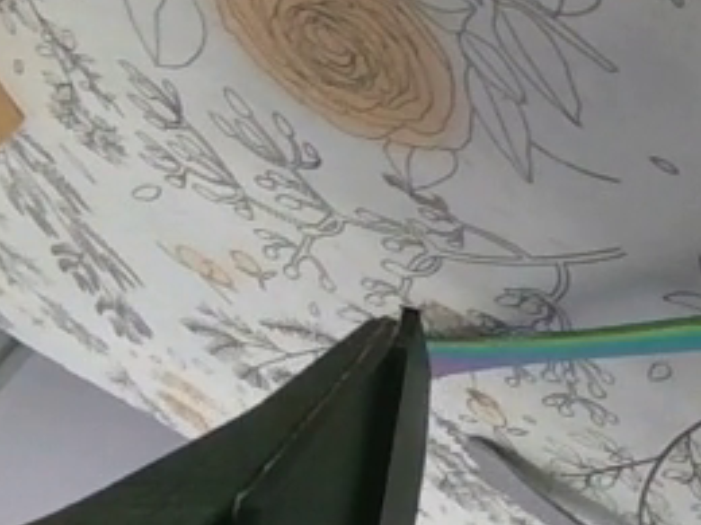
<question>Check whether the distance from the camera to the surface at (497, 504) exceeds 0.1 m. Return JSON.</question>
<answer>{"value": true}</answer>
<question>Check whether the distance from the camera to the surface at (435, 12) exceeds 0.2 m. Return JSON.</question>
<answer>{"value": false}</answer>
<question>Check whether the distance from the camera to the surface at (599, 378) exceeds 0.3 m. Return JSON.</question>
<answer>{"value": false}</answer>
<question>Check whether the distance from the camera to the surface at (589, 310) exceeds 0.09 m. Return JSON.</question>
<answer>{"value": true}</answer>
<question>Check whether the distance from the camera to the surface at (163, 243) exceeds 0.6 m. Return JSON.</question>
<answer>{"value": false}</answer>
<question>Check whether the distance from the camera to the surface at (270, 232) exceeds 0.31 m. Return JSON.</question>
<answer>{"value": false}</answer>
